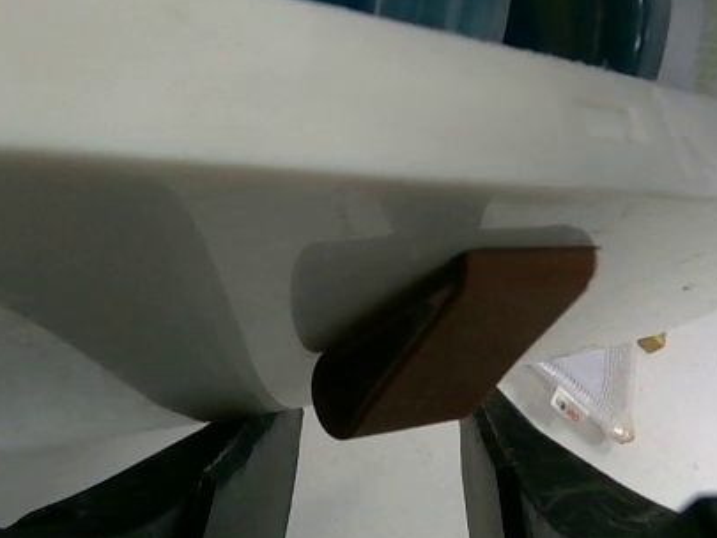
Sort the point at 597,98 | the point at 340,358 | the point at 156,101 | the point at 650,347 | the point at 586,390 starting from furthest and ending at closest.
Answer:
1. the point at 650,347
2. the point at 586,390
3. the point at 340,358
4. the point at 597,98
5. the point at 156,101

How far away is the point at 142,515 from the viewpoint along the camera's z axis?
0.246 ft

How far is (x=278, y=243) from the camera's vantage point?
2.42 inches

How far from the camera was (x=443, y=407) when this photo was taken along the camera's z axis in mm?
99

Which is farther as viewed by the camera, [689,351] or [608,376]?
[689,351]

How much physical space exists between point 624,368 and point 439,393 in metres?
0.348

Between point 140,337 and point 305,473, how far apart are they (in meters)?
0.217

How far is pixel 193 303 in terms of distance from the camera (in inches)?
2.75

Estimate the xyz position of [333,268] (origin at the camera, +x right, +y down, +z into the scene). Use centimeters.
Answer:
(-0.2, 0.0, 6.9)

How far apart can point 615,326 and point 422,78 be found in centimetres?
8.4

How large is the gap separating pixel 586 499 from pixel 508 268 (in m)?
0.029

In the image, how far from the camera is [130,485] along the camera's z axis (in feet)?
0.282

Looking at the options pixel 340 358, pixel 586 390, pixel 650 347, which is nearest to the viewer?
pixel 340 358

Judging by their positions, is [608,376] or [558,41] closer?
[558,41]

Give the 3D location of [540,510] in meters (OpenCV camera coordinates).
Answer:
(0.020, 0.027, 0.074)

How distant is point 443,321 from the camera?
0.254ft

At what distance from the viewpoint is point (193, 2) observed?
0.167ft

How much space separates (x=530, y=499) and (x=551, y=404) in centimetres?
28.8

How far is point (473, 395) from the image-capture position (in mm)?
99

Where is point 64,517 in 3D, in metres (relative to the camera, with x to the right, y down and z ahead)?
(-0.031, 0.026, 0.074)

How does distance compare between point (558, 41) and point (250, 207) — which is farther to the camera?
point (558, 41)

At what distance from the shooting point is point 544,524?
67 mm
